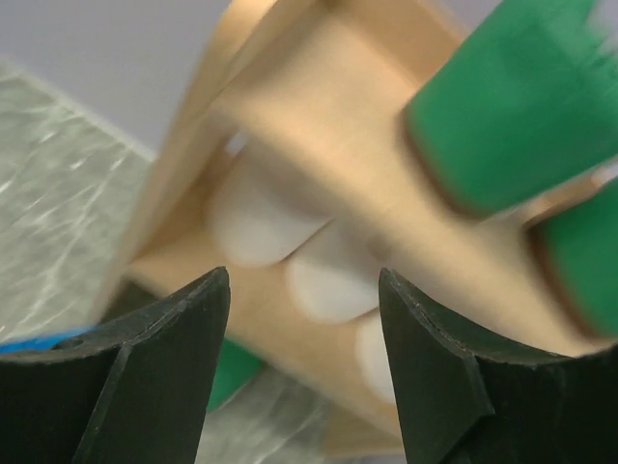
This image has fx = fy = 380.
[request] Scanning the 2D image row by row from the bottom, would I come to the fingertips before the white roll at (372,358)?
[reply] No.
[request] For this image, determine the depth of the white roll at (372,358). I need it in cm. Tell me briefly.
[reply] About 42.1 centimeters from the camera.
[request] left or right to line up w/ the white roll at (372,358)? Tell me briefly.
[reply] right
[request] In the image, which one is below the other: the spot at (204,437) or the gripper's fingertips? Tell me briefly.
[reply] In the image, the spot at (204,437) is below the gripper's fingertips.
